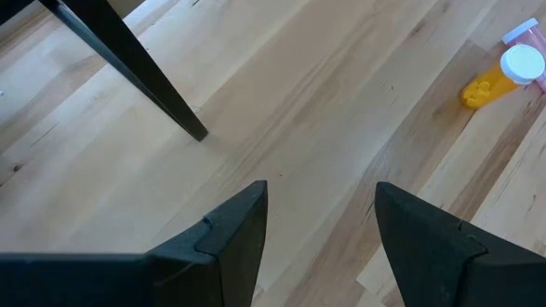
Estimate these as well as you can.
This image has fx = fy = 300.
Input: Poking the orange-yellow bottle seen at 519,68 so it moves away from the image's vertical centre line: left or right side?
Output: left
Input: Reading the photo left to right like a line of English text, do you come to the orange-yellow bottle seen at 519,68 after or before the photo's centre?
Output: after
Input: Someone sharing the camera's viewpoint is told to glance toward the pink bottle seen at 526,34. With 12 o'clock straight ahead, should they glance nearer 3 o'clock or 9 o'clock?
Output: 3 o'clock
